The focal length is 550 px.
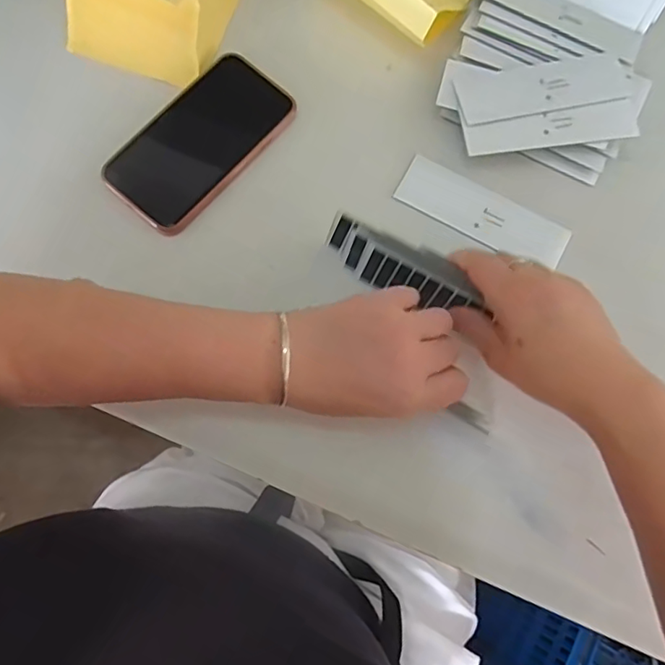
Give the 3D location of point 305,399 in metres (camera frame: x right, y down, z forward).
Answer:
(-0.017, 0.039, 0.325)

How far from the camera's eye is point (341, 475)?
0.384 metres

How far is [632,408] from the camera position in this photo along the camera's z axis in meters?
0.309

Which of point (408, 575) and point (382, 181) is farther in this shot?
point (408, 575)

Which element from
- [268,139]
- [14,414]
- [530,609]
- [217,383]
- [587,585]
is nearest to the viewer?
[217,383]

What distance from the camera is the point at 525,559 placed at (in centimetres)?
39.0

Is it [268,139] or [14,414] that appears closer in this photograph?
[268,139]

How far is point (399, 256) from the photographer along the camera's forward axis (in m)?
0.389

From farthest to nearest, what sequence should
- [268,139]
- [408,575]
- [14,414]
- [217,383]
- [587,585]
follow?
[14,414]
[408,575]
[268,139]
[587,585]
[217,383]

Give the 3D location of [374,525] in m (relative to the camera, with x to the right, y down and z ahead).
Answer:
(0.028, 0.131, 0.380)

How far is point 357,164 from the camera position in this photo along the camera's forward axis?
43.9 cm

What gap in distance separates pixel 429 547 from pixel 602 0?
1.563 ft

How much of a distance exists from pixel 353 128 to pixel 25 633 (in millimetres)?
391

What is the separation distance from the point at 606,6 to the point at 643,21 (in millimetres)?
34

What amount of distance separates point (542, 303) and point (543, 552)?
0.587 feet

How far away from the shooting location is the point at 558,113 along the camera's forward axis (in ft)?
1.466

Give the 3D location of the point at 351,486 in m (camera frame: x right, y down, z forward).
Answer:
(0.012, 0.106, 0.383)

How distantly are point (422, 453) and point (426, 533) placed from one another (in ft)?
0.176

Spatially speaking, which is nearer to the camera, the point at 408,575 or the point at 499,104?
the point at 499,104

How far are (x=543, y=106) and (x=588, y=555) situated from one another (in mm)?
335

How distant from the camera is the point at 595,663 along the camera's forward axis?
740mm

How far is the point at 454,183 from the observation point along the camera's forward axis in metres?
0.453

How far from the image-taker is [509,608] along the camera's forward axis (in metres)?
0.905
